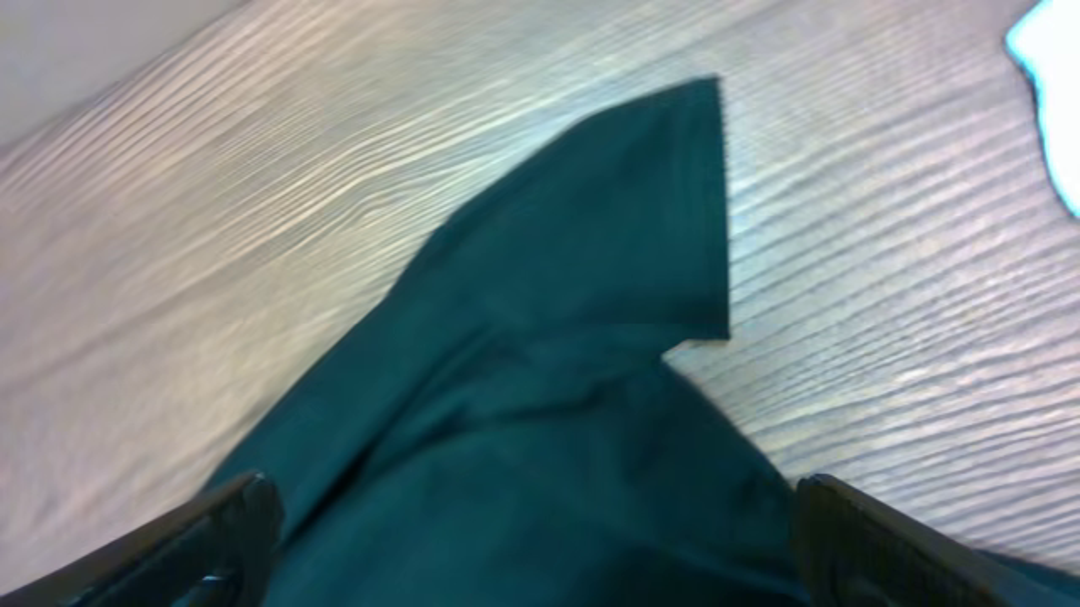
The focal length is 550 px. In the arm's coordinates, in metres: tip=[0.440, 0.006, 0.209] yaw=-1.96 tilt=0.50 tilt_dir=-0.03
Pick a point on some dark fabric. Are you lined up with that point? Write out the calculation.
Dark fabric: pixel (508, 469)
Going straight down, the gripper lands at: (610, 378)
Error right in the image ≈ -0.057 m
Error up in the image ≈ -0.051 m
Image right, in the arm's axes = (cos(yaw), sin(yaw)) = (cos(-1.96), sin(-1.96)) = (-0.379, -0.925)
Image up, in the arm's axes = (-sin(yaw), cos(yaw)) = (0.925, -0.379)
Move = error right * image right + error up * image up = -0.057 * (-0.379, -0.925) + (-0.051) * (0.925, -0.379) = (-0.026, 0.072) m
New position = tip + move = (0.440, 0.006) + (-0.026, 0.072) = (0.414, 0.078) m
Distance to move = sqrt((-0.026)^2 + 0.072^2) = 0.077 m
Lined up (within 0.02 m)? 0.077 >= 0.02, so no
